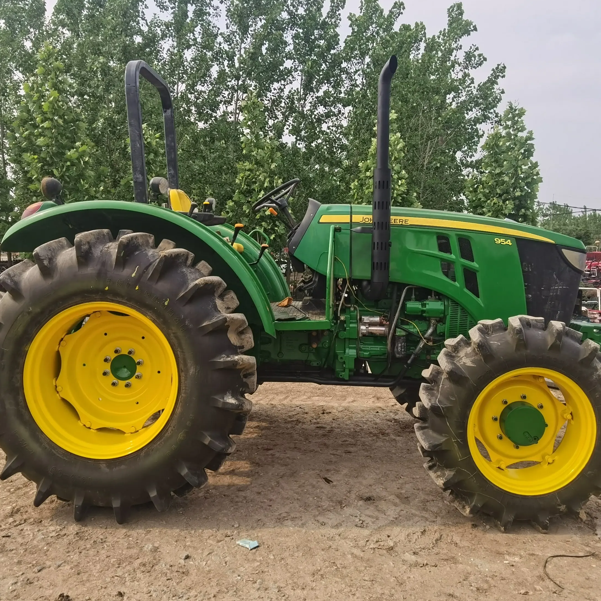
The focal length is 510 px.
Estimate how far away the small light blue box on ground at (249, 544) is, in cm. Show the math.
Edges: (236, 541), (258, 545)
Real size ~ 10.9 cm
Apparent size = sqrt((258 - 236)**2 + (545 - 541)**2) = 22 px
Distance from the camera = focal length * real size / apparent size = 510 * 10.9 / 22 = 252.7 cm
